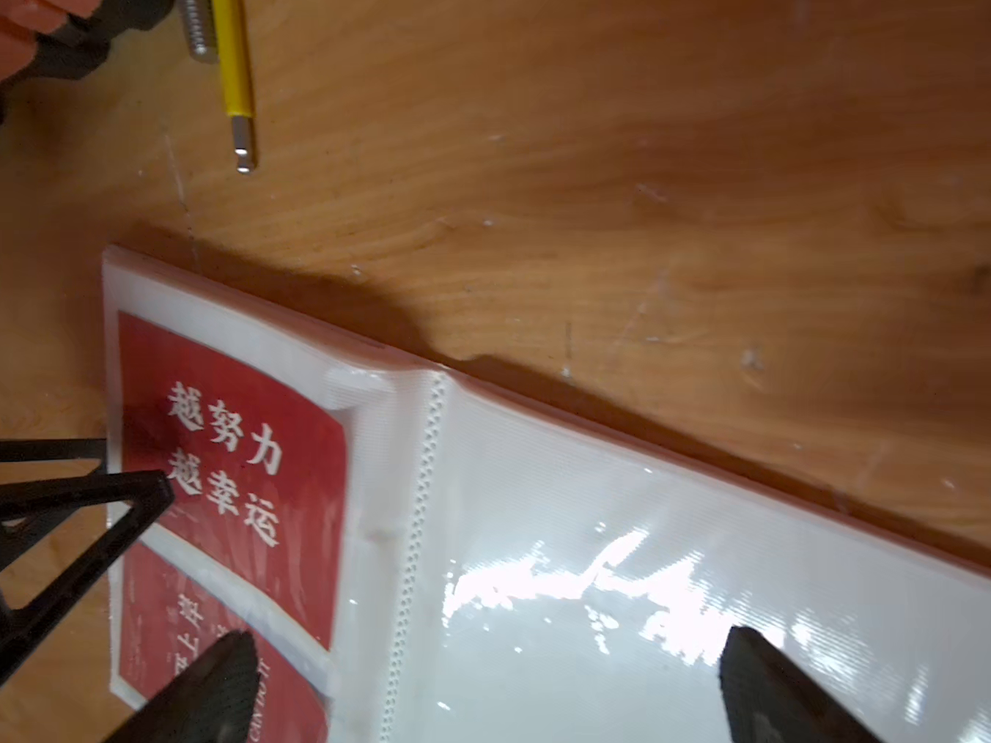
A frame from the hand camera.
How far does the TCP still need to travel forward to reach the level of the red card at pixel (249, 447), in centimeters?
About 10.9 cm
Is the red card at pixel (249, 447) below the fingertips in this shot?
No
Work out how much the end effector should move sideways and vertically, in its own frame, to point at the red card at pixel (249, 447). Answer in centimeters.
Left 10.3 cm, then down 2.7 cm
